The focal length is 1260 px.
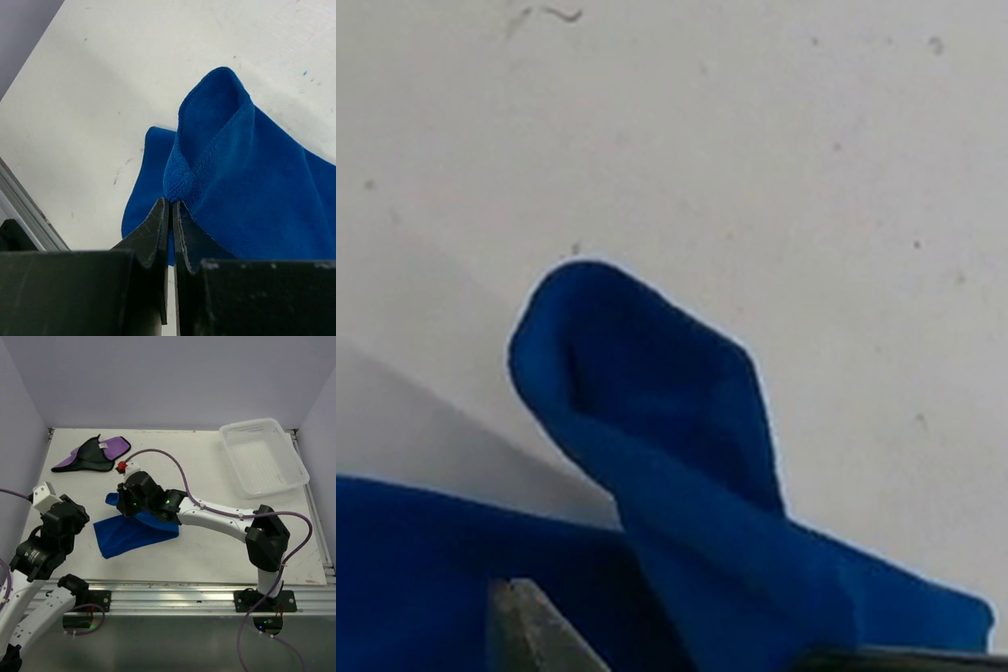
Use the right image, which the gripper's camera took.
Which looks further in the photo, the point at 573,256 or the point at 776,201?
the point at 776,201

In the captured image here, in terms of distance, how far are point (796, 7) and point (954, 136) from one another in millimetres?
89

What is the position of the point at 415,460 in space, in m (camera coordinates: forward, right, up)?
(0.389, -0.081, -0.039)

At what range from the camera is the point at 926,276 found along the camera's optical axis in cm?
53.6

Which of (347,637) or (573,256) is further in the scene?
(573,256)

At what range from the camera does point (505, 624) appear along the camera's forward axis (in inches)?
4.90

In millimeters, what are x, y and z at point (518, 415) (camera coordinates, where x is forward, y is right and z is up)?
(414, -51, -26)

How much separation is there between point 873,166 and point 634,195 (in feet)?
0.39

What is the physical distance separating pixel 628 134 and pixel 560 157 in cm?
3.2

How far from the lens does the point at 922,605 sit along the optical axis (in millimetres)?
461

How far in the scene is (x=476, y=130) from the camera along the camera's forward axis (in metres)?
0.43

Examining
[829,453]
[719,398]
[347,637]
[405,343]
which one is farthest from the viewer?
[829,453]

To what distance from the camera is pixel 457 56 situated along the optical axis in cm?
43.8

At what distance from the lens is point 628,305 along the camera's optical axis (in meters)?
0.31

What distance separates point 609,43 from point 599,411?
0.21 meters

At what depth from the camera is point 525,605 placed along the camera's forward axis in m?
0.13

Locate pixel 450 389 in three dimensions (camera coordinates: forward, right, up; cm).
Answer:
(40.3, -7.2, -1.7)

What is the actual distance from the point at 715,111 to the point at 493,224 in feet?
0.37

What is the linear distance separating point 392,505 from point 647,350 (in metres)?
0.11

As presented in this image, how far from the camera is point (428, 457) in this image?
0.39 metres

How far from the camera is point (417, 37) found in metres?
0.43

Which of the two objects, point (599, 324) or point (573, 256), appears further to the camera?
point (573, 256)

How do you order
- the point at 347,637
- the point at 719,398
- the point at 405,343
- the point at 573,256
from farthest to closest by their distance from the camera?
1. the point at 573,256
2. the point at 405,343
3. the point at 347,637
4. the point at 719,398
